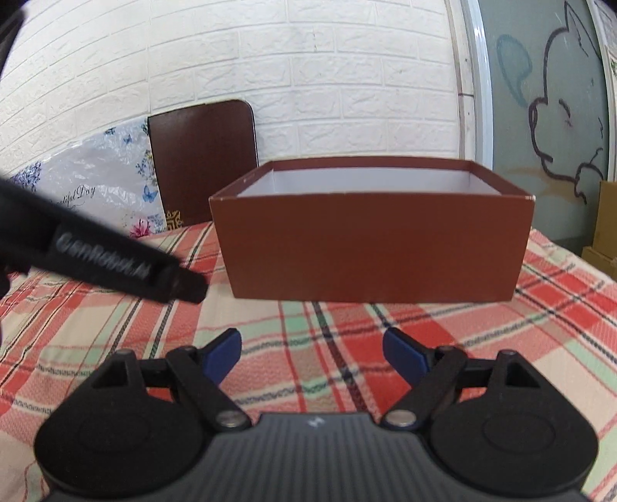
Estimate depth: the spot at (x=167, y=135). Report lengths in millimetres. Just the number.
453
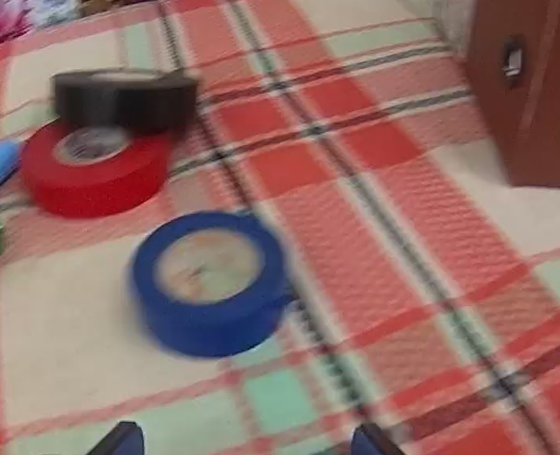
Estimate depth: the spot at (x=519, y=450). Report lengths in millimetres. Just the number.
164
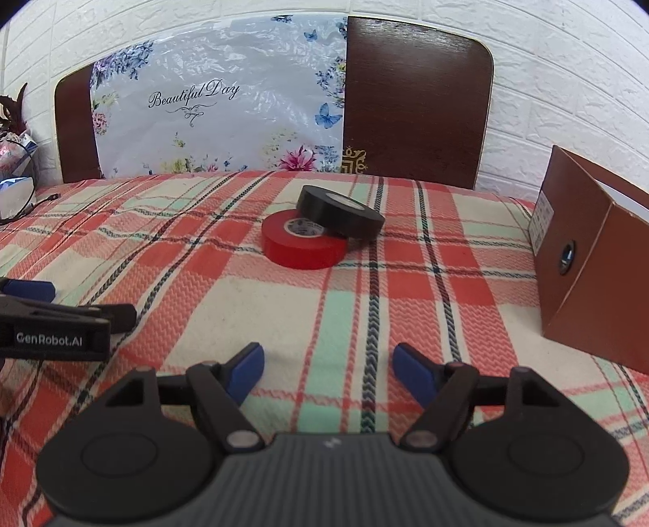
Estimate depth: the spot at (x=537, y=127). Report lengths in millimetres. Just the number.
350
